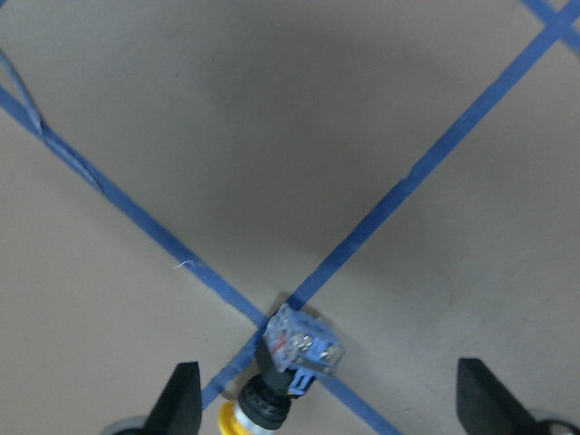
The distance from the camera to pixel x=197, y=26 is 0.216 m.
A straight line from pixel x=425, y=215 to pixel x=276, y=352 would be 0.109 m long.
